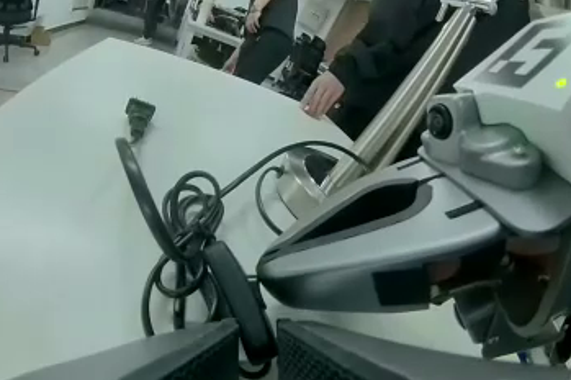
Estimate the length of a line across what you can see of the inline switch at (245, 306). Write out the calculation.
Actual span: about 6.1 cm
Edge pixels: (217, 241), (269, 361)
Span in the image = sqrt((269 - 217)^2 + (361 - 241)^2) = 131 px
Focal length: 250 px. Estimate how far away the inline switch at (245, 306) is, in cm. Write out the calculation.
Distance = focal length * actual span / span in the image = 250 * 6.1 / 131 = 11.6 cm
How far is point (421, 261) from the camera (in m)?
0.074
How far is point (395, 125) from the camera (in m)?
0.197
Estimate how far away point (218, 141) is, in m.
0.266
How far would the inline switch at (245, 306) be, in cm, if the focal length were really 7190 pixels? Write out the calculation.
Distance = focal length * actual span / span in the image = 7190 * 6.1 / 131 = 334.8 cm
